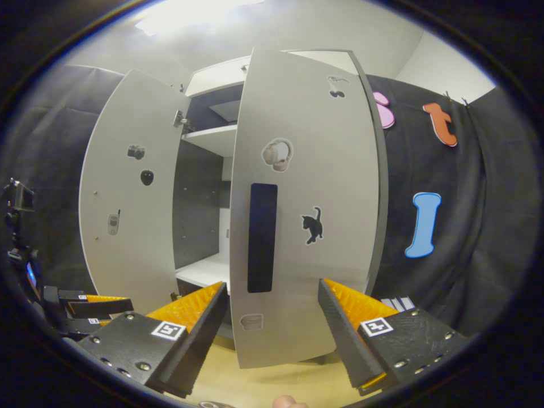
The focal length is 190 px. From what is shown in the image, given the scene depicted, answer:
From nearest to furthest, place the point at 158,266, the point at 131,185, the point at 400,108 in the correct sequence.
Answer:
the point at 131,185, the point at 158,266, the point at 400,108

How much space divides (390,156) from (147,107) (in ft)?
2.80

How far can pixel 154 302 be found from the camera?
35.5 cm

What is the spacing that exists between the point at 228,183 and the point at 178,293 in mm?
509

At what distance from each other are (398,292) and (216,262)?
0.81 metres

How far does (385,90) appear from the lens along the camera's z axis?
0.59m

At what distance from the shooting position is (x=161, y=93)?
338 mm

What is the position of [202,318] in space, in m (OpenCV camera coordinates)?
(-0.042, 0.079, 0.082)

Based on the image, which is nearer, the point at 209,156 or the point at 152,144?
the point at 152,144

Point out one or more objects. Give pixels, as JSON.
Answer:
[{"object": "handle", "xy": [262, 237]}]

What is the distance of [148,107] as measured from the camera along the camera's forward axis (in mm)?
314

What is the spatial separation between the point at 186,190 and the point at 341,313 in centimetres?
54.4

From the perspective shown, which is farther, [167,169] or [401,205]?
[401,205]

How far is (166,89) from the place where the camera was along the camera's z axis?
350 millimetres

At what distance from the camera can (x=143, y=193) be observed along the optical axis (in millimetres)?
357

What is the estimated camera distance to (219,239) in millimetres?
712

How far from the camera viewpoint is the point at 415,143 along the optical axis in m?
0.55

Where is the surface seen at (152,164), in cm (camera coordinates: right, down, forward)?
(-30.2, -11.7, 37.4)
